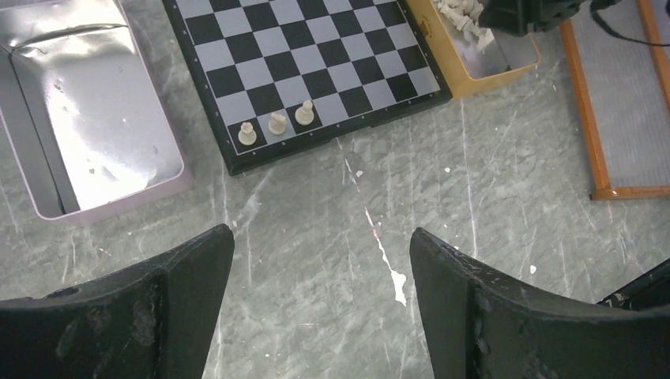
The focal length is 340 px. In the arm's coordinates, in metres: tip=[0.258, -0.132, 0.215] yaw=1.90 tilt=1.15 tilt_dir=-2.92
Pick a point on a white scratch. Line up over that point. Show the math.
White scratch: pixel (461, 100)
Spot straight below the gripper: (279, 258)
Offset right in the image ≈ 0.225 m
Offset up in the image ≈ 0.204 m
Image right, in the arm's axes = (cos(yaw), sin(yaw)) = (cos(1.90), sin(1.90)) = (-0.323, 0.946)
Image up, in the arm's axes = (-sin(yaw), cos(yaw)) = (-0.946, -0.323)
Move = offset right × image right + offset up × image up = 0.225 × (-0.323, 0.946) + 0.204 × (-0.946, -0.323) = (-0.266, 0.147) m
New position = tip + move = (0.258, -0.132) + (-0.266, 0.147) = (-0.008, 0.015) m
Length of the move = √((-0.266)² + 0.147²) = 0.304 m
Lined up to begin with (within 0.02 m)? 0.304 ≥ 0.02, so no
